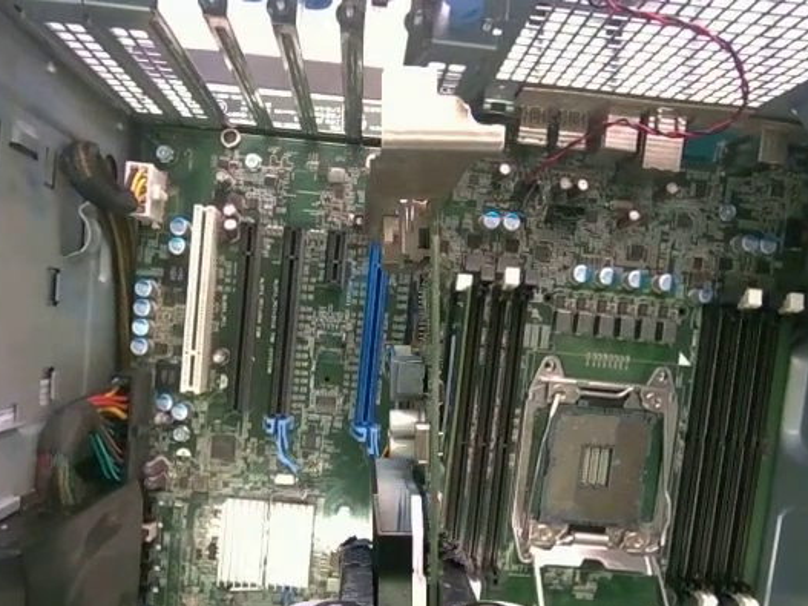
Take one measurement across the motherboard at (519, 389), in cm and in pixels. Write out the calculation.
Physical size ≈ 30.7 cm
Edges: (153, 372), (779, 401)
Size in the image = √((779 - 153)² + (401 - 372)²) = 627 px
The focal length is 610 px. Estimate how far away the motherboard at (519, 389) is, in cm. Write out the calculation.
Distance = focal length × physical size / size in the image = 610 × 30.7 / 627 = 29.9 cm
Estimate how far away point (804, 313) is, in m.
0.288
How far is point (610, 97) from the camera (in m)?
0.251
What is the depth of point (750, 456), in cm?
29.3
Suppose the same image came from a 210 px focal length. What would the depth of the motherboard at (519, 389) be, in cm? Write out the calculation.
Distance = focal length × physical size / size in the image = 210 × 30.7 / 627 = 10.3 cm
